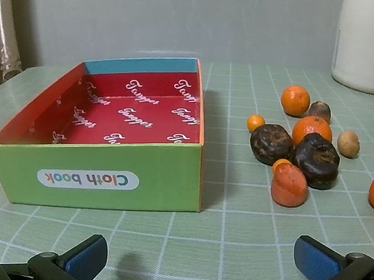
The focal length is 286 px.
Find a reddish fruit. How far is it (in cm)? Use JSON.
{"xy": [289, 186], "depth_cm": 21.3}
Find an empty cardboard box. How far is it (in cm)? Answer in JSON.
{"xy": [95, 176], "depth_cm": 18.8}
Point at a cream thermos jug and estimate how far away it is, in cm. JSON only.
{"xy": [368, 28], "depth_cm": 40.4}
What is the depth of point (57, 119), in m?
0.30
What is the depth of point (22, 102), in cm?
40.3
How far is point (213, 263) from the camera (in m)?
0.17
